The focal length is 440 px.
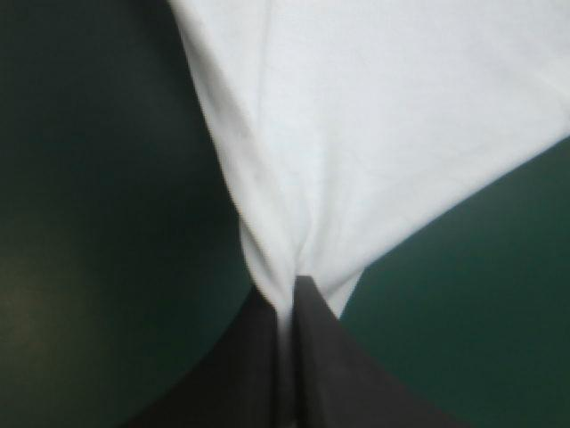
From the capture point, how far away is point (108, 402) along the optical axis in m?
0.223

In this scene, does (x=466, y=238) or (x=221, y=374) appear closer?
(x=221, y=374)

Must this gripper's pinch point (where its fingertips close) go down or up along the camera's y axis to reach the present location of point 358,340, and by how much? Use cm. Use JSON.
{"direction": "down", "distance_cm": 5.0}

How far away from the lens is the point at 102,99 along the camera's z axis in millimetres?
216

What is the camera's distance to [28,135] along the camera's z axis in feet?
0.690

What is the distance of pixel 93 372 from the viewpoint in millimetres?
222

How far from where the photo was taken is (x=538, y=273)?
264mm

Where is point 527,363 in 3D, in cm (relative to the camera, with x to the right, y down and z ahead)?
(14.7, 10.2, 26.5)

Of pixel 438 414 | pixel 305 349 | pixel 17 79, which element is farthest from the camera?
pixel 17 79

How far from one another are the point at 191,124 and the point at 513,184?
0.612 ft

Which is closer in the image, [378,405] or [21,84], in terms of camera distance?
[378,405]

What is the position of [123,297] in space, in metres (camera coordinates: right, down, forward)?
(-0.079, 0.053, 0.222)

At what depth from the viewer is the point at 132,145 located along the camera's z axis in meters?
0.220

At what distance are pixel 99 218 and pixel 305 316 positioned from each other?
158 millimetres

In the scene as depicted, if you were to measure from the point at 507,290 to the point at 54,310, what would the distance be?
24.7 cm

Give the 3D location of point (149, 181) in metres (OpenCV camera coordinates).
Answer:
(-0.066, -0.005, 0.222)

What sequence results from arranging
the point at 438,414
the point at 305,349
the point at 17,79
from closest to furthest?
the point at 438,414 < the point at 305,349 < the point at 17,79

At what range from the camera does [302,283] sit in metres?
0.109

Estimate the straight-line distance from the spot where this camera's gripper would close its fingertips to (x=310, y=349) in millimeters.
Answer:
40

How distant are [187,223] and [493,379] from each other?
0.200 meters

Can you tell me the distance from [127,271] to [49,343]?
0.165 ft

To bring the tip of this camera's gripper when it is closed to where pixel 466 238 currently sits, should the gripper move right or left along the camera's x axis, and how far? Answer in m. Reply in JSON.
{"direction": "right", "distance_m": 0.104}

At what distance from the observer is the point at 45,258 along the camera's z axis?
215 millimetres

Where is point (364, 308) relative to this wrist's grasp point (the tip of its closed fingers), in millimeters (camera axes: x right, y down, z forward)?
(45, 33, 125)

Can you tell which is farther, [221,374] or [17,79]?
[17,79]

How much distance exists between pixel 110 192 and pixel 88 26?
80 mm

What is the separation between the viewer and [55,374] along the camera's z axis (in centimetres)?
21.8
